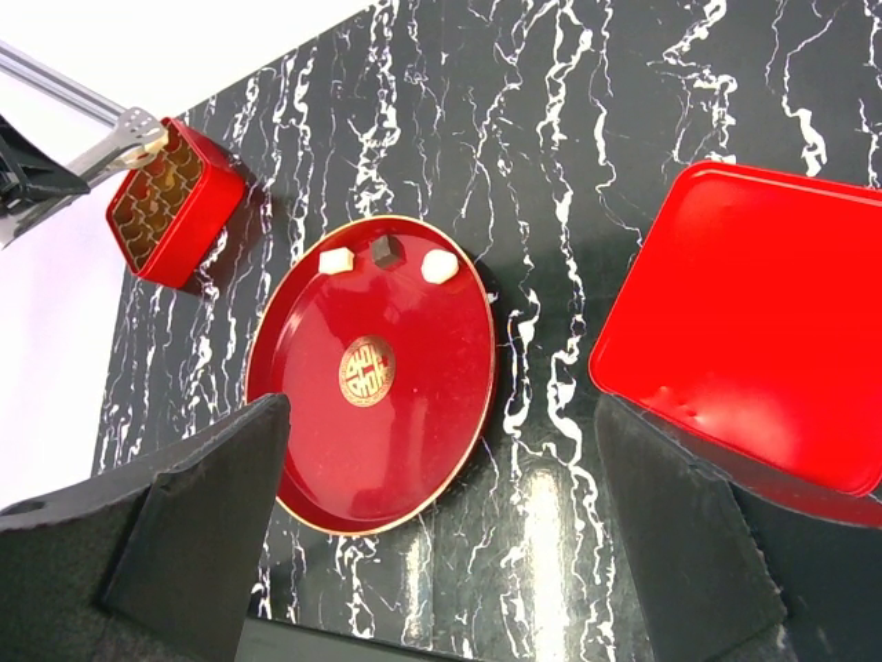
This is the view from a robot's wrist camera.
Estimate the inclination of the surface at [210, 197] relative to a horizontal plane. Roughly 90°
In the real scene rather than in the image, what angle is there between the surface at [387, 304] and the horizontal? Roughly 1°
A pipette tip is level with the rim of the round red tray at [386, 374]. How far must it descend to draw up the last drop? Roughly 0.020 m
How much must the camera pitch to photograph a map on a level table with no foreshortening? Roughly 36°
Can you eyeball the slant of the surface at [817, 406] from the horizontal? Roughly 0°
